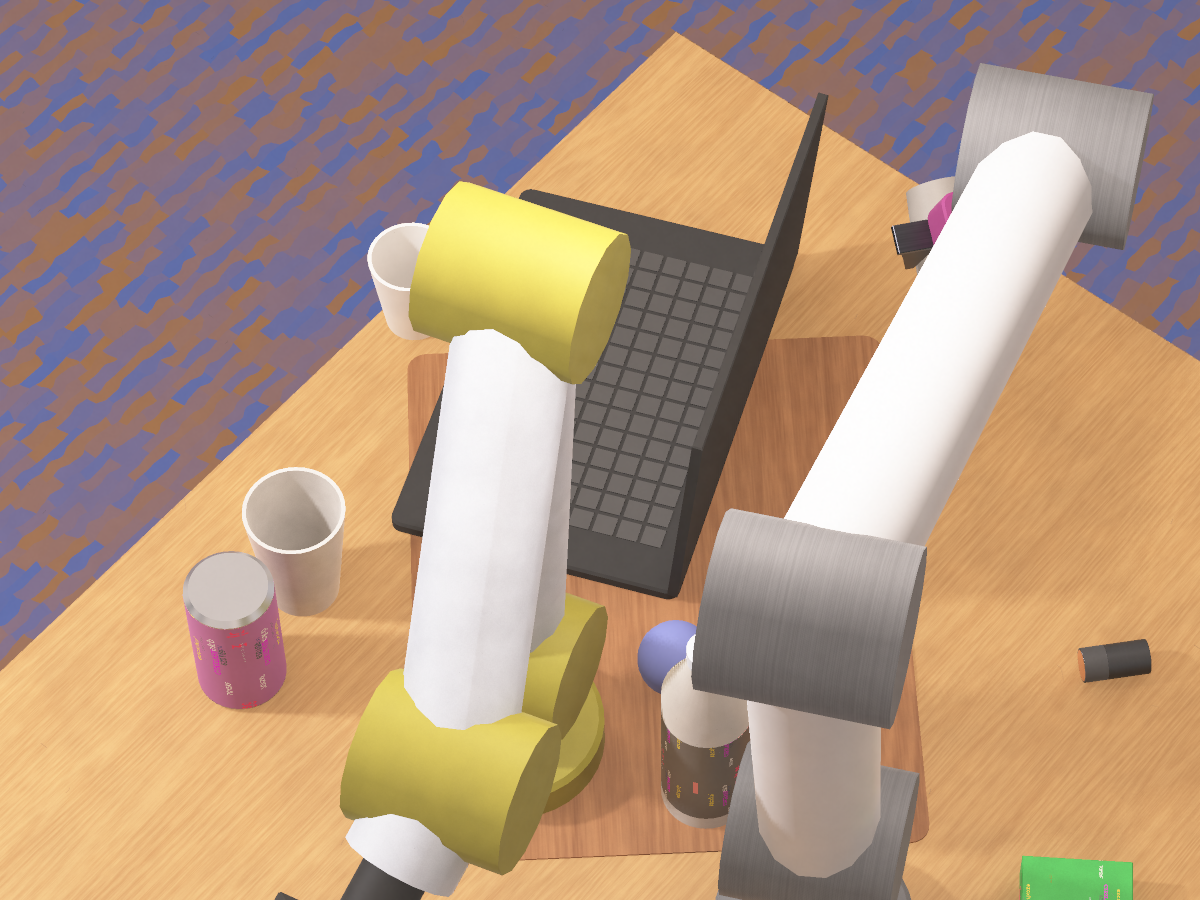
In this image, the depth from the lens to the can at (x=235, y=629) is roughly 2.91 m.
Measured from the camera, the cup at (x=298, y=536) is 3.05 m away.
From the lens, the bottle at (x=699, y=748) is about 2.84 m away.
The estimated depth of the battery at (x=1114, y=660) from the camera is 2.99 m.
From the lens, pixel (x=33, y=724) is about 3.00 m away.
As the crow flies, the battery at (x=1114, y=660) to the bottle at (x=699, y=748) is 0.34 m.
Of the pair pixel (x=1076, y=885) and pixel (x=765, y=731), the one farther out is pixel (x=1076, y=885).
